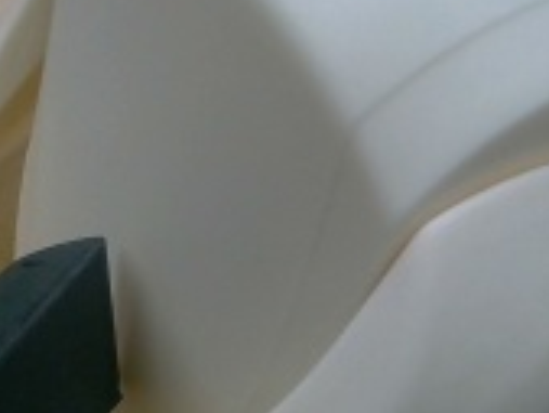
Of the point at [134, 53] and the point at [514, 209], which has the smaller depth? Reply in plain English.
=> Comparing the point at [134, 53] and the point at [514, 209], the smaller distance from the camera belongs to the point at [514, 209].
How far back from the lens is the lid at pixel [397, 89]? No need to be exact. Reply in plain English.
=> The lid at pixel [397, 89] appears at a camera distance of 8 centimetres.
How far is the point at [30, 310] from me, looking through this camera? No need to be exact. Reply in plain English.
=> In camera coordinates, the point at [30, 310] has a depth of 8 centimetres.
